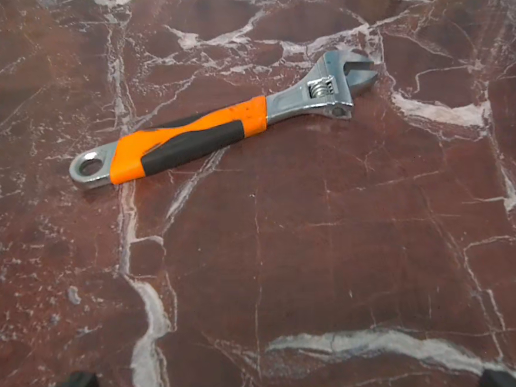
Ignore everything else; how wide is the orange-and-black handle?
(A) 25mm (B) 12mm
(A) 25mm
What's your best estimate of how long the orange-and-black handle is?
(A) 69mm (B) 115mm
(B) 115mm
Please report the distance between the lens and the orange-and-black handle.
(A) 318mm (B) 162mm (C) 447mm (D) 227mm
(D) 227mm
